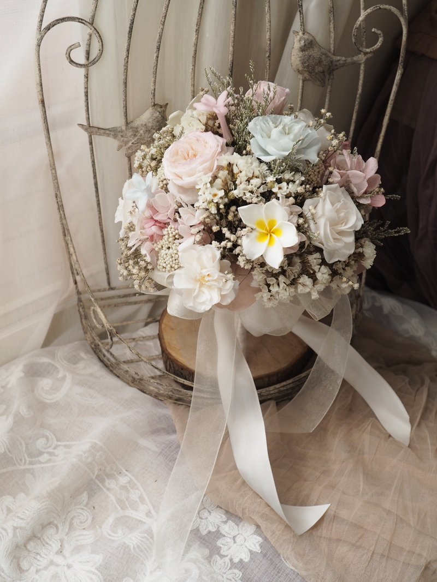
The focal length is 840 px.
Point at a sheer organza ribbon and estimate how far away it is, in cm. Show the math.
Location: (245, 412)
Edge pixels: (154, 554), (348, 300)
Span in pixels = √((348 - 154)² + (554 - 300)²) = 320 px
Actual span ≈ 29.9 cm
Distance = focal length · actual span / span in pixels = 840 · 29.9 / 320 = 78.5 cm
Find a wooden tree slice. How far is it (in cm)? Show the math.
Location: (259, 353)
Edge pixels: (159, 341), (306, 362)
Span in pixels = √((306 - 159)² + (362 - 341)²) = 148 px
Actual span ≈ 15.3 cm
Distance = focal length · actual span / span in pixels = 840 · 15.3 / 148 = 86.8 cm
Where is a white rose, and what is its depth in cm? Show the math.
Location: (334, 222)
Edge pixels: (328, 185), (340, 260)
Span in pixels = √((340 - 328)² + (260 - 185)²) = 76 px
Actual span ≈ 6.2 cm
Distance = focal length · actual span / span in pixels = 840 · 6.2 / 76 = 68.5 cm
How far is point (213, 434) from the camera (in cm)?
78.7
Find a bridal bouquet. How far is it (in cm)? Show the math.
Location: (255, 263)
Edge pixels: (252, 75), (297, 532)
Span in pixels = √((297 - 252)² + (532 - 75)²) = 459 px
Actual span ≈ 39.3 cm
Distance = focal length · actual span / span in pixels = 840 · 39.3 / 459 = 71.9 cm
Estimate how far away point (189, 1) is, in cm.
78.2
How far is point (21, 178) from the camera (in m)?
0.83
